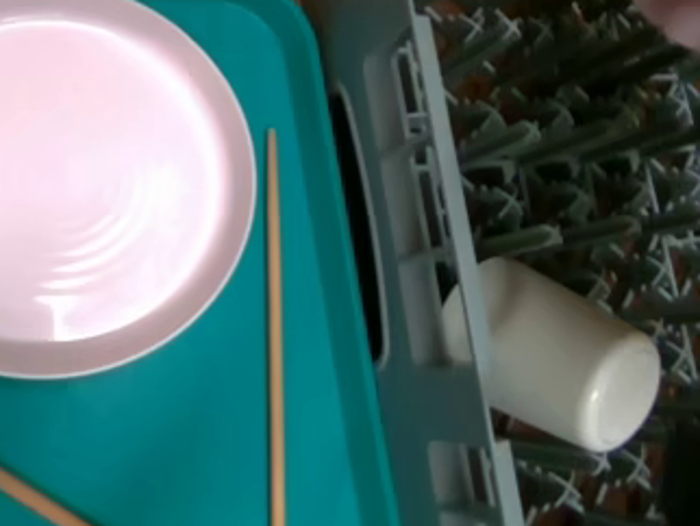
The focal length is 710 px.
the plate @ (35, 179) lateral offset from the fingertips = 0.139 meters left
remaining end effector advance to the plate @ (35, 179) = 0.231 meters
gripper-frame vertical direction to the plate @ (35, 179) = down
